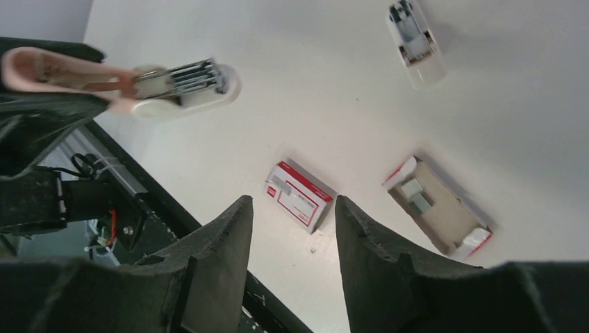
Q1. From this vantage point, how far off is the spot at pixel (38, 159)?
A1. 177 mm

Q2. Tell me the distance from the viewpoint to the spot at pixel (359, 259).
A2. 93 mm

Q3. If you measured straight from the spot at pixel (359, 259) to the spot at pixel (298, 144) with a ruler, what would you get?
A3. 217 mm

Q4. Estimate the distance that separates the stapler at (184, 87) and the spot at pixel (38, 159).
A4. 98 mm

